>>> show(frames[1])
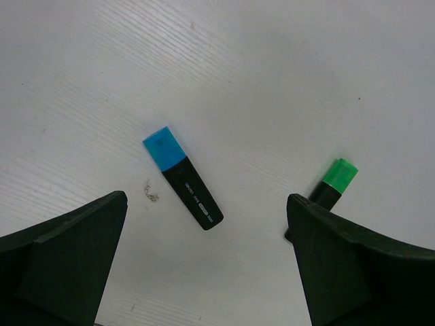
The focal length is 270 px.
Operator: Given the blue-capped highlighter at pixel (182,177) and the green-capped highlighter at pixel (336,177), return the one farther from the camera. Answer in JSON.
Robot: {"result": "green-capped highlighter"}
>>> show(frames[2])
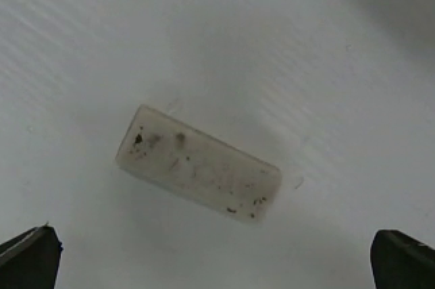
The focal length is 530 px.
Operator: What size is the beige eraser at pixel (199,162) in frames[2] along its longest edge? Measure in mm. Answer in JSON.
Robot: {"result_mm": 57}
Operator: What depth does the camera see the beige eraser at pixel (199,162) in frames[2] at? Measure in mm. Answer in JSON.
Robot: {"result_mm": 179}
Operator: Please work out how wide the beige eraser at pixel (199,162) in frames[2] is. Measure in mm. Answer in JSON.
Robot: {"result_mm": 23}
